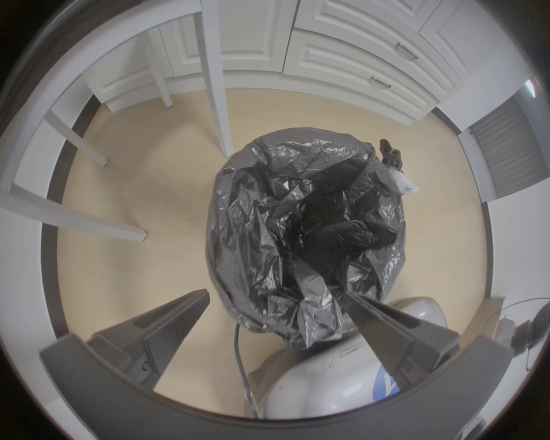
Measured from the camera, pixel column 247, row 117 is 43.9 cm away.
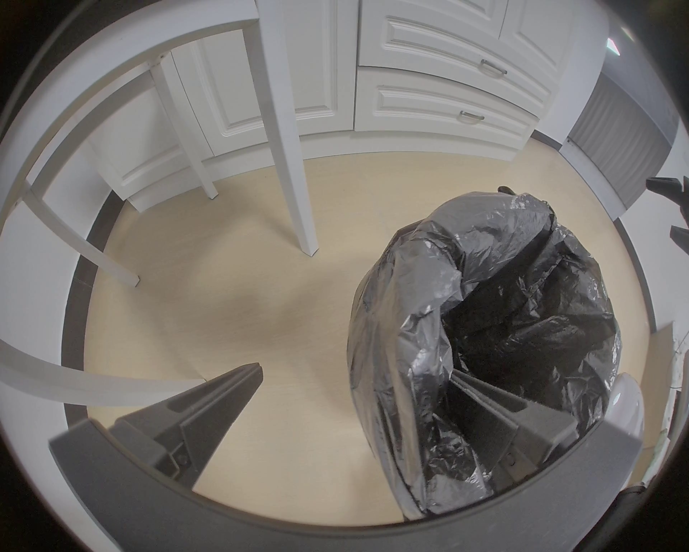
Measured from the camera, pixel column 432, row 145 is 53.6 cm away.
